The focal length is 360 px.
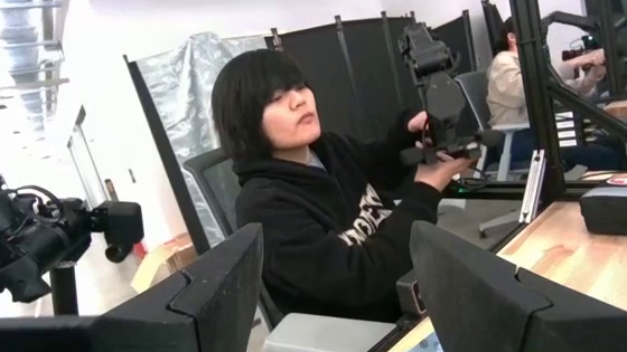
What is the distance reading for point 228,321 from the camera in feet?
0.248

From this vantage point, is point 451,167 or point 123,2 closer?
point 451,167

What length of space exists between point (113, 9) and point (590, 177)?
10.424ft

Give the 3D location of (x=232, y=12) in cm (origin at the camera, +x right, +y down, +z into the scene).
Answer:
(-68.0, -136.6, 305.6)

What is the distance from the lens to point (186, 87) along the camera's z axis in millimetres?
2319

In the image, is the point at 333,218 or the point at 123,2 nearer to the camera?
the point at 333,218

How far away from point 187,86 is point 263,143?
6.110 feet

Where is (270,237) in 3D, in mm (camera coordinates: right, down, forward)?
(-70, 101, 593)

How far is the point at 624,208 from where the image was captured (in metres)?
0.527

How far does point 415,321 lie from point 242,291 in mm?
456

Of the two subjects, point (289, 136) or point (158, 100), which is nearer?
point (289, 136)

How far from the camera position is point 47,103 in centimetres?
401.6

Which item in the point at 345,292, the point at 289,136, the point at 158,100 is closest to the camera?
the point at 345,292

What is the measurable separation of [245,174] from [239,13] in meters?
2.810

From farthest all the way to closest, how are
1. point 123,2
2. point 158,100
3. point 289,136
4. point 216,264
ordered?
point 123,2, point 158,100, point 289,136, point 216,264

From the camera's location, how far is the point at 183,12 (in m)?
2.923

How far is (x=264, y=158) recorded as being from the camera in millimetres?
680

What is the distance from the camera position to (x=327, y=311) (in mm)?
576

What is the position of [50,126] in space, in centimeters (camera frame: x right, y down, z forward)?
(-292.6, -54.7, 400.7)

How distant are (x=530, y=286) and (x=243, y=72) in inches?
25.87

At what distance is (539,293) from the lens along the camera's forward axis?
0.202ft

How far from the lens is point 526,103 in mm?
735

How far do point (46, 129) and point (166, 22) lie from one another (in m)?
2.225
